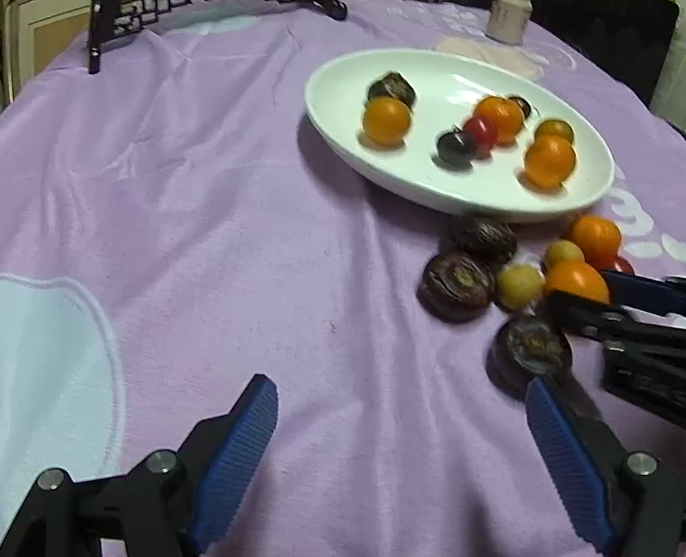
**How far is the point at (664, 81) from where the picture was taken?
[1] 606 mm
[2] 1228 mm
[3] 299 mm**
[2] 1228 mm

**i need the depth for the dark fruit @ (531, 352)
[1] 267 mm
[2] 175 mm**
[2] 175 mm

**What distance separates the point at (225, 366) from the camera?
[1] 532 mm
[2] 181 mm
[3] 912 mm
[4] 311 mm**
[2] 181 mm

